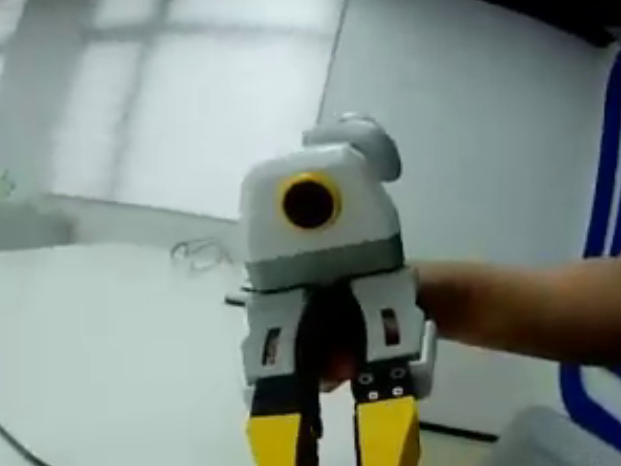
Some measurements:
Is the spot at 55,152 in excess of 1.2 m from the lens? Yes
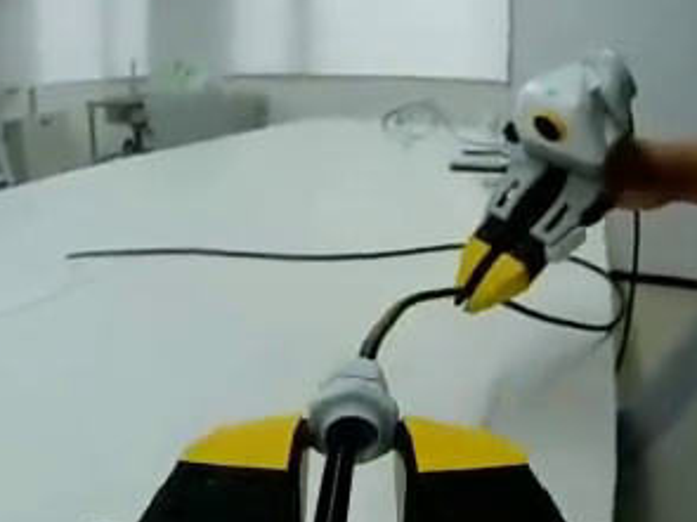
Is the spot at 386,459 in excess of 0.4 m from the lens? No
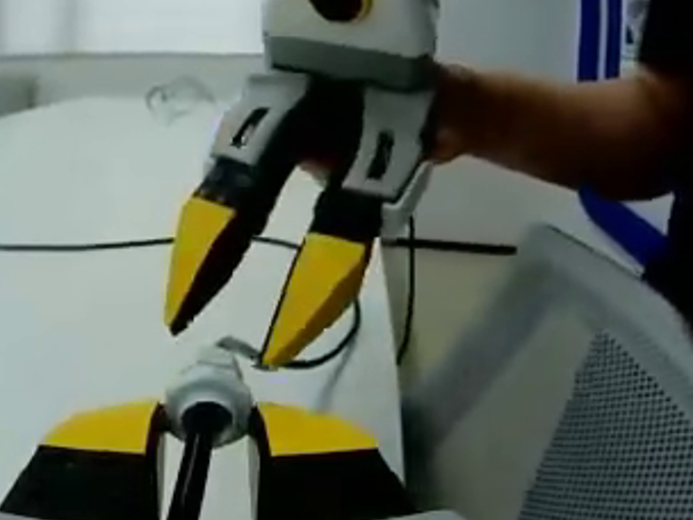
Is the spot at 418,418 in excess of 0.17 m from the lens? Yes
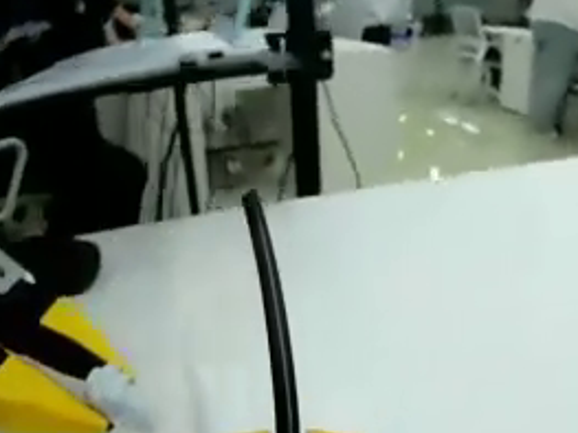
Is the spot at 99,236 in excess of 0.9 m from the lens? No
